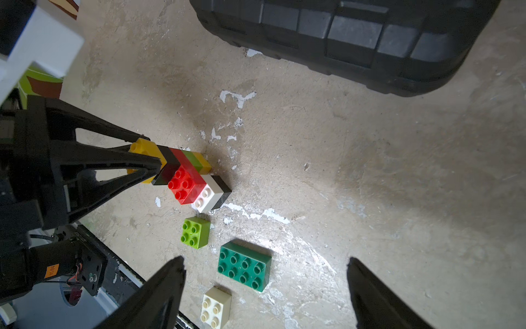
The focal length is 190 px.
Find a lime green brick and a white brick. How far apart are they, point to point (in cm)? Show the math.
Lime green brick: at (195, 231), depth ~ 25.0 cm
White brick: at (216, 307), depth ~ 23.0 cm
Gap in the image plane ~ 8.8 cm
Depth gap = 25.0 - 23.0 = 2.0 cm
Straight-line distance = sqrt(gap in the image plane**2 + depth gap**2) = sqrt(8.8**2 + 2.0**2) = 9.0 cm
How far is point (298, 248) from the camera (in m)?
0.216
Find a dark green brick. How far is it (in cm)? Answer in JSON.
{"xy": [244, 266], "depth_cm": 21.9}
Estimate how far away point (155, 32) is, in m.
0.348
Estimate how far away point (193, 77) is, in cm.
30.1
